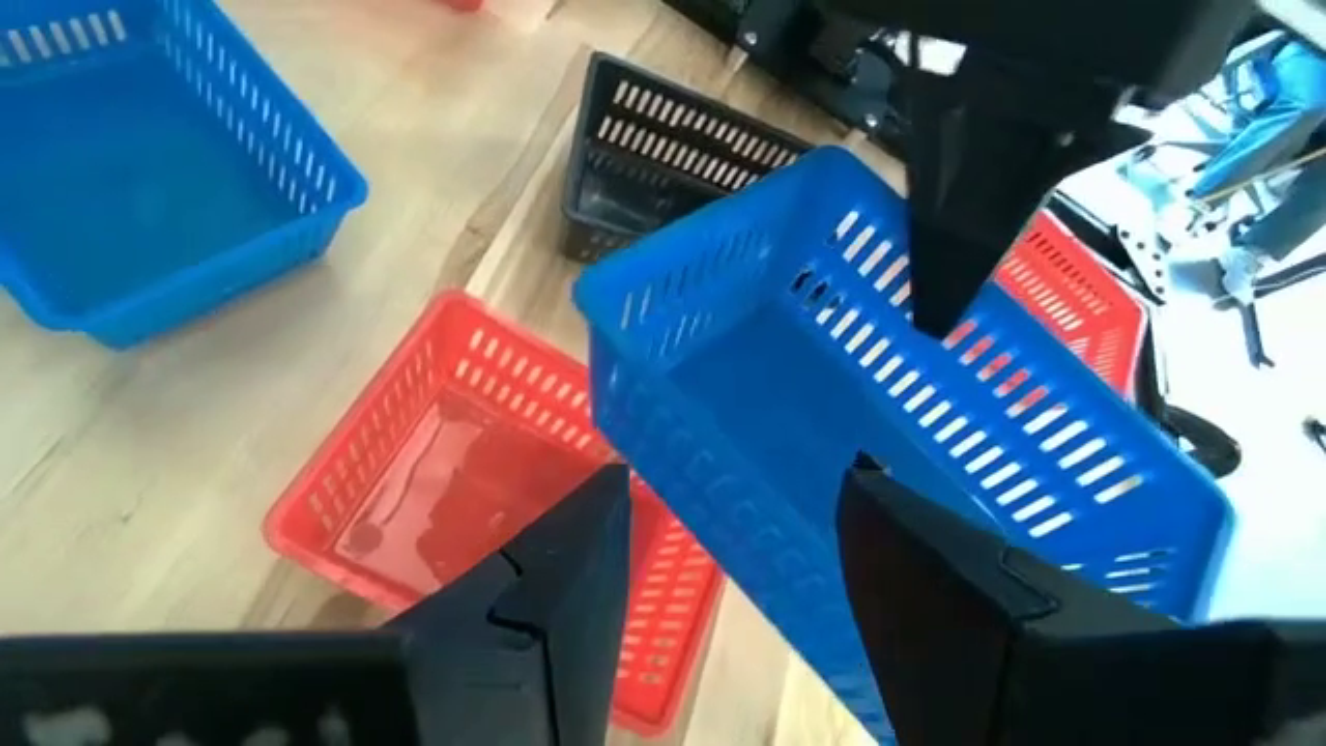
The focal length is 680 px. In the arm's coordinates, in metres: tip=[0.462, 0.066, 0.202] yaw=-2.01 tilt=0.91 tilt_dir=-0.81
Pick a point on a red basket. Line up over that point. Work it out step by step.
Red basket: pixel (467, 488)
Spot straight below the gripper: (486, 628)
Offset right in the picture ≈ -0.016 m
Offset up in the picture ≈ 0.057 m
Picture right, in the arm's axes = (cos(yaw), sin(yaw)) = (cos(-2.01), sin(-2.01)) = (-0.425, -0.905)
Picture up, in the arm's axes = (-sin(yaw), cos(yaw)) = (0.905, -0.425)
Move = offset right × picture right + offset up × picture up = -0.016 × (-0.425, -0.905) + 0.057 × (0.905, -0.425) = (0.058, -0.010) m
Target = tip + move = (0.462, 0.066) + (0.058, -0.010) = (0.520, 0.056) m
Length of the move = √(0.058² + (-0.010)²) = 0.059 m
Already lined up (within 0.02 m)? 0.059 ≥ 0.02, so no
